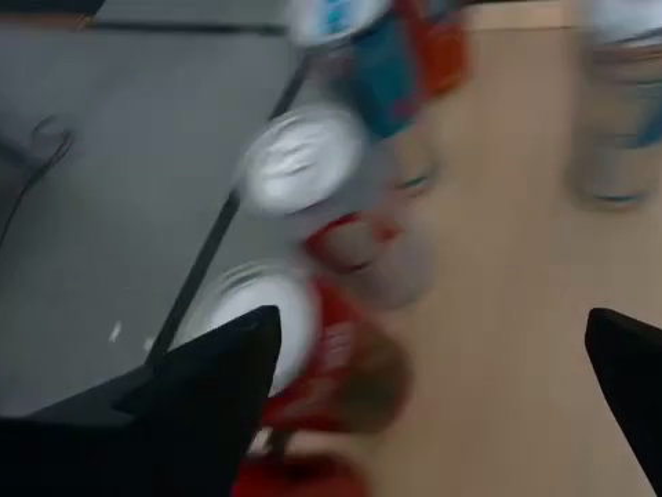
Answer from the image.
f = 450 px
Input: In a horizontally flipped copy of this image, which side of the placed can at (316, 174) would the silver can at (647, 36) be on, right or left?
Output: left
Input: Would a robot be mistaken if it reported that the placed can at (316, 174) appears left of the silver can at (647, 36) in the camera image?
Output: no
